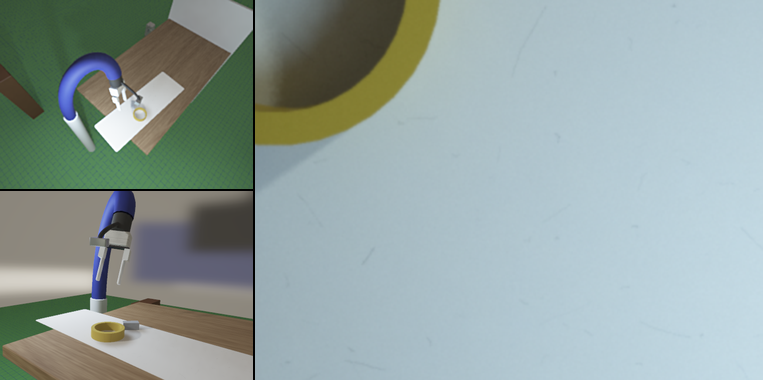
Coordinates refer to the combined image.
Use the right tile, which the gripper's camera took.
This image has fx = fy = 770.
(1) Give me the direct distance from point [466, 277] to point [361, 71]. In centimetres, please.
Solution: That's roughly 7 centimetres.
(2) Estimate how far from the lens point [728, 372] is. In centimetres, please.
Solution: Roughly 27 centimetres.
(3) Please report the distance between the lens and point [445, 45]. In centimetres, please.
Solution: 24 centimetres or so.
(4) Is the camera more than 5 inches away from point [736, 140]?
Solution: yes
